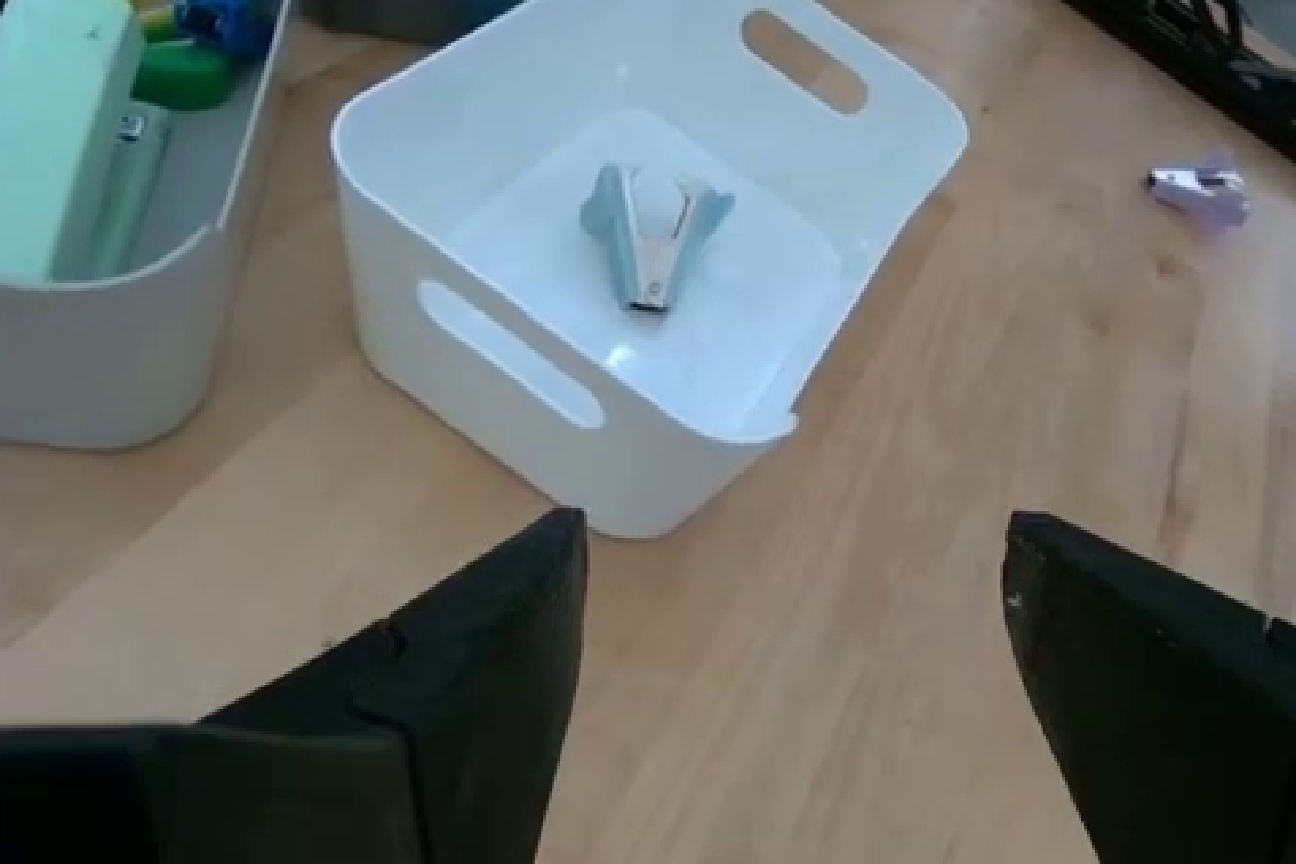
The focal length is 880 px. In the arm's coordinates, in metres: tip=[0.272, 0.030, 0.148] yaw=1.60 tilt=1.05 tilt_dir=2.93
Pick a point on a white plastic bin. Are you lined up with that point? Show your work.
White plastic bin: pixel (626, 403)
Where the gripper would land if lowered straight down: (520, 798)
Error right in the picture: about -0.001 m
Error up in the picture: about 0.072 m
Picture right, in the arm's axes = (cos(yaw), sin(yaw)) = (cos(1.60), sin(1.60)) = (-0.029, 1.000)
Picture up, in the arm's axes = (-sin(yaw), cos(yaw)) = (-1.000, -0.029)
Move = error right * picture right + error up * picture up = -0.001 * (-0.029, 1.000) + 0.072 * (-1.000, -0.029) = (-0.072, -0.003) m
Goal = tip + move = (0.272, 0.030) + (-0.072, -0.003) = (0.200, 0.027) m
Length of the move = sqrt((-0.072)^2 + (-0.003)^2) = 0.072 m
Lined up (within 0.02 m)? 0.072 >= 0.02, so no
